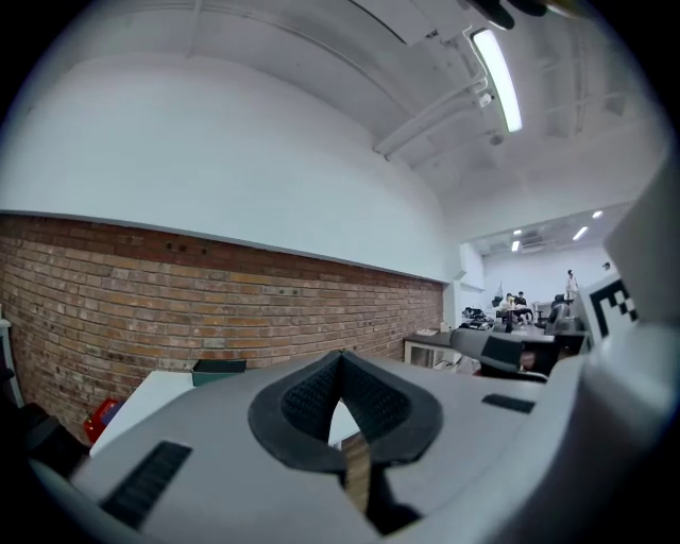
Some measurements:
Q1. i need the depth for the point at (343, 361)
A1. ~3.9 inches

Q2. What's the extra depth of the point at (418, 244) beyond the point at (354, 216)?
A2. ~23.1 inches

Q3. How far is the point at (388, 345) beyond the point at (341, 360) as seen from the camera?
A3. ~52.3 inches

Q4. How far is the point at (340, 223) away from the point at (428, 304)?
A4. ~69.0 inches

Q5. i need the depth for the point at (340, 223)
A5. ~43.5 inches

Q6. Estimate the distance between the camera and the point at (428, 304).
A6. ~81.1 inches

